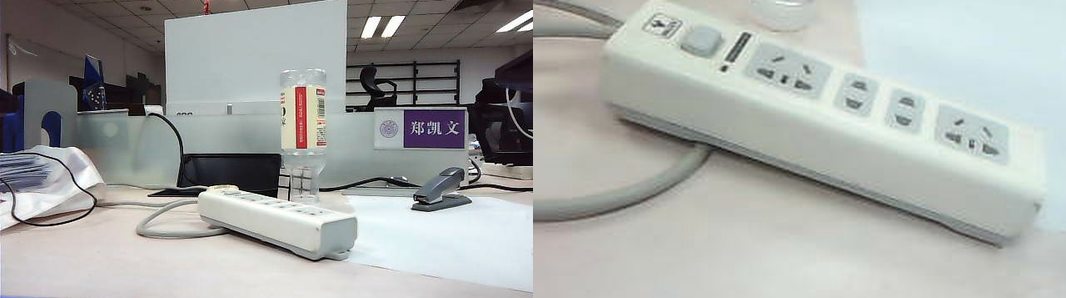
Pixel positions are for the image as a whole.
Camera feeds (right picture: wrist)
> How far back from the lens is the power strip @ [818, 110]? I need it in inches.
12.7 in
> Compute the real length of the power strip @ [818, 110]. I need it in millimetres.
194 mm
